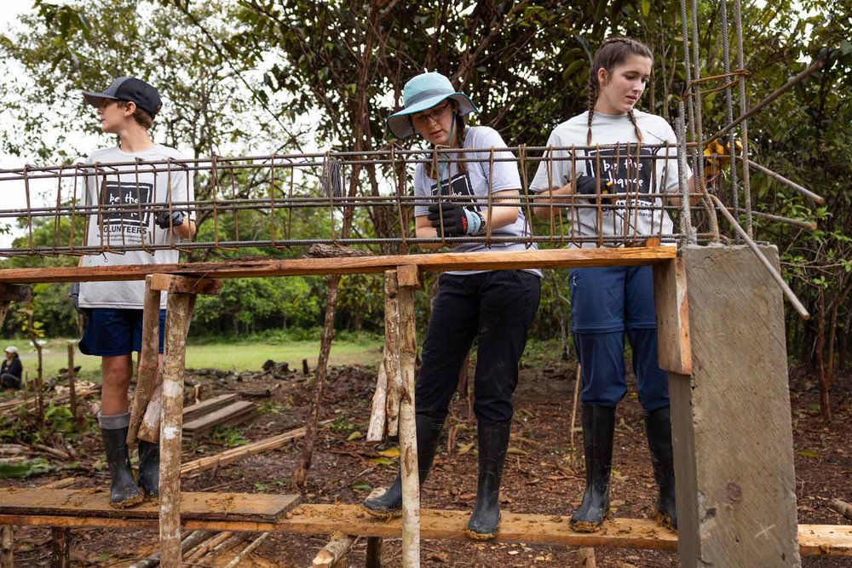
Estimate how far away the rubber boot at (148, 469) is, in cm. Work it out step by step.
Opposite edges: (148, 442), (148, 497)
Physical span ≈ 26.1 cm
Apparent span = 497 - 442 = 55 px
Focal length ≈ 680 px
Distance from the camera = focal length × physical span / apparent span = 680 × 26.1 / 55 = 322.7 cm
